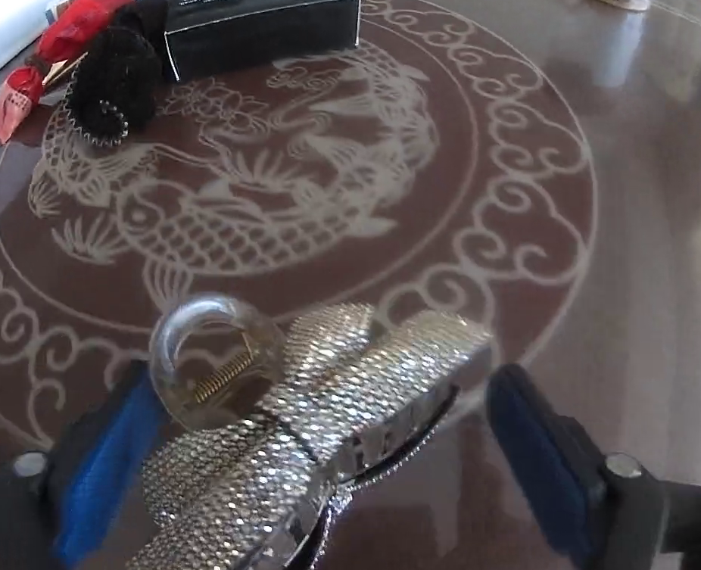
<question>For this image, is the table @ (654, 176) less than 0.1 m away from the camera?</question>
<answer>no</answer>
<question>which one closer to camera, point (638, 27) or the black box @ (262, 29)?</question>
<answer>black box @ (262, 29)</answer>
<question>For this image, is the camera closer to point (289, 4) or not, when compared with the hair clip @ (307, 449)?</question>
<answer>no</answer>
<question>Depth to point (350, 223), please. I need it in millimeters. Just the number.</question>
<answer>170</answer>
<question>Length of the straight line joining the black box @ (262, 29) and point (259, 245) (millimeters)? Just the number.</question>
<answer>124</answer>
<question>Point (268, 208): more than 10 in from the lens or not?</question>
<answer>no</answer>
